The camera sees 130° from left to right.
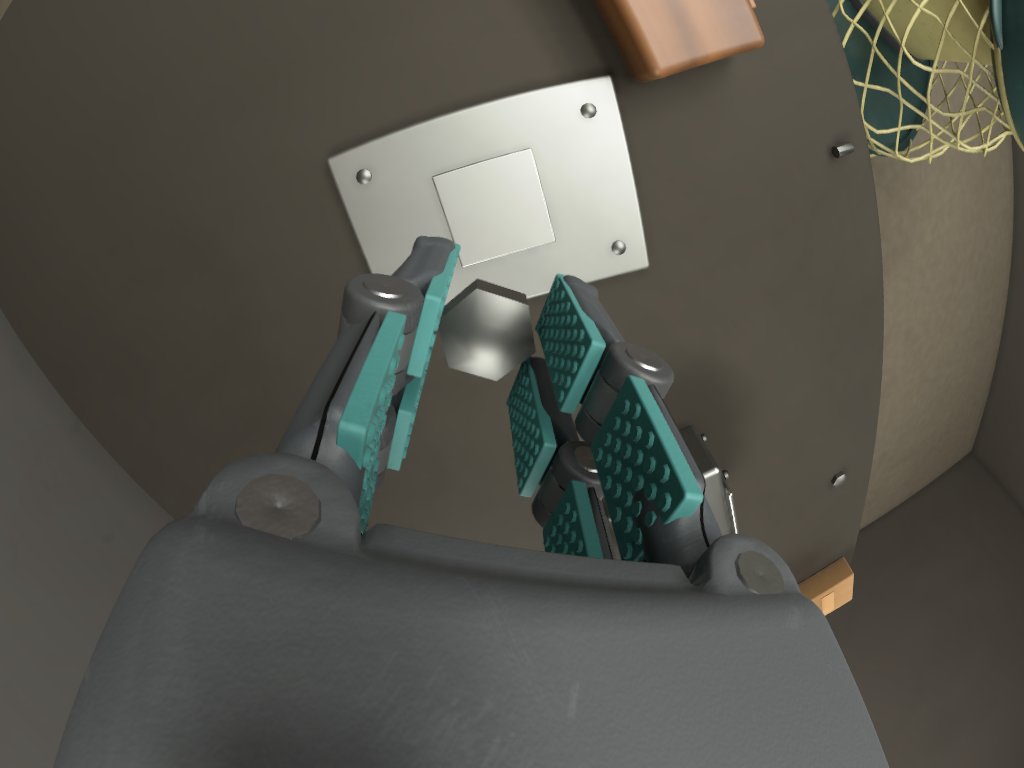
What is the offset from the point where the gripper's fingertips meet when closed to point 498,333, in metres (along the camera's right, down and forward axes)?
(0.004, -0.007, 0.002)

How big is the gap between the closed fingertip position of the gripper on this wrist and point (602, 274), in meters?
0.248

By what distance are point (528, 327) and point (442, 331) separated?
0.085 ft

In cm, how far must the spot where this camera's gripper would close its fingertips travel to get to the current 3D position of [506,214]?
22.1

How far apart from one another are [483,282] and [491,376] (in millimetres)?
30

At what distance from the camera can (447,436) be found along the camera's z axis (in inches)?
17.21

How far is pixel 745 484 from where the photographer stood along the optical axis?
0.513 meters

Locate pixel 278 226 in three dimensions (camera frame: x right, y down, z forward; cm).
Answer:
(-18.9, -12.7, 31.4)

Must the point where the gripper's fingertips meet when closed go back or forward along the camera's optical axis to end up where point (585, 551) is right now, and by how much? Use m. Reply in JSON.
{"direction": "back", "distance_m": 0.043}

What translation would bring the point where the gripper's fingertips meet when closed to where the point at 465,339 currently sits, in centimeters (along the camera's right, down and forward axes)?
(-0.6, -0.5, 0.3)

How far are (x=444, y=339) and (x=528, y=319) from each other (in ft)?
0.086

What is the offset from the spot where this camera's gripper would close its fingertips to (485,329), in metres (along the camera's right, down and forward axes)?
(0.000, -0.008, 0.001)

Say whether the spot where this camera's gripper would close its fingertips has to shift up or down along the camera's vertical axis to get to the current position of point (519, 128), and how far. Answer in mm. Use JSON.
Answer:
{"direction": "up", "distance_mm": 174}

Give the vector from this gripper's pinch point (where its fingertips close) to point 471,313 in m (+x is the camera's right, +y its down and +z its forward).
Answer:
(-0.004, -0.013, 0.000)

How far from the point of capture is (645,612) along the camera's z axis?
37 millimetres

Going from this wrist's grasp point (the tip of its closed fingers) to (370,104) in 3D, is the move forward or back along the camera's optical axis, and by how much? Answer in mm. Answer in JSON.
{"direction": "forward", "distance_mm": 144}

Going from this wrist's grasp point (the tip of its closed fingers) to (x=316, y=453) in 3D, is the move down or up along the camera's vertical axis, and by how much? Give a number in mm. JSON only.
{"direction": "down", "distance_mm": 16}

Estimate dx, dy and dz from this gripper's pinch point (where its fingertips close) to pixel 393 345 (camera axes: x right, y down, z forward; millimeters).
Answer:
(-11, 2, -60)

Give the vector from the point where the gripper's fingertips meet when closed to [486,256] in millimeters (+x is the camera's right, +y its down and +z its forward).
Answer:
(-12, -89, 204)

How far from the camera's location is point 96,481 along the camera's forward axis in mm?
471
